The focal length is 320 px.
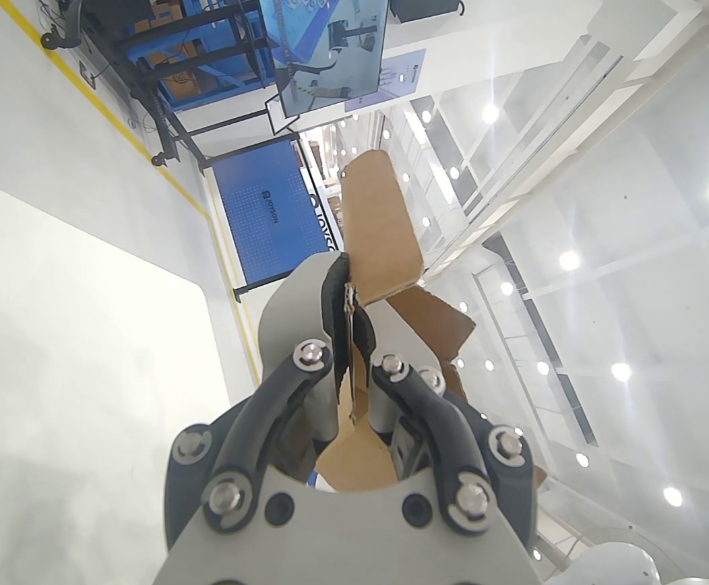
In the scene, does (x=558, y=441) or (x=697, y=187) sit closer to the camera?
(x=697, y=187)

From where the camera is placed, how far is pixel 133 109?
206.7cm

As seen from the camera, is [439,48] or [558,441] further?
[558,441]

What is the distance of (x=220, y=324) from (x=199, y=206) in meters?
1.17

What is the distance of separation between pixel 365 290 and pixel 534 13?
4.37 metres

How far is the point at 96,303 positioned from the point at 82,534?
239mm

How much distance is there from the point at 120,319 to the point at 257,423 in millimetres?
445

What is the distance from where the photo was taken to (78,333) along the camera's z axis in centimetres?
33.4

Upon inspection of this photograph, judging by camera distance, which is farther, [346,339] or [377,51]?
[377,51]

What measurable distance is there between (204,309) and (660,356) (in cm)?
515.7

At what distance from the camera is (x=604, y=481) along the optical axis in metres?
4.71

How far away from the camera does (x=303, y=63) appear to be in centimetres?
204.7

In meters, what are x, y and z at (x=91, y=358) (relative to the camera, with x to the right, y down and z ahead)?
(-0.290, 0.074, 0.344)

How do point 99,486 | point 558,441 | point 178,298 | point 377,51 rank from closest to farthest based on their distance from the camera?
point 99,486
point 178,298
point 377,51
point 558,441

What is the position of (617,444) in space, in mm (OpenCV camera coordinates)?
(3752, 2169, 4454)

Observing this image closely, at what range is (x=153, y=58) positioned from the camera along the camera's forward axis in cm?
212.9

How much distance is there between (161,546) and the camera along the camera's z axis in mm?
358

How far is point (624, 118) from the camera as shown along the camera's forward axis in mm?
3506

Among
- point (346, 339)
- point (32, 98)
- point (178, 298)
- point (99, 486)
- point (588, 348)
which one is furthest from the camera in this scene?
point (588, 348)

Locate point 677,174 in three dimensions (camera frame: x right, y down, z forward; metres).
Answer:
(3.558, -1.293, 3.285)

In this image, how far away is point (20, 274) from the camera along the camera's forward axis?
278mm

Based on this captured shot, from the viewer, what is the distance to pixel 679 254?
341.8cm

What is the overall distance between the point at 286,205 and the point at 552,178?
152.96 inches
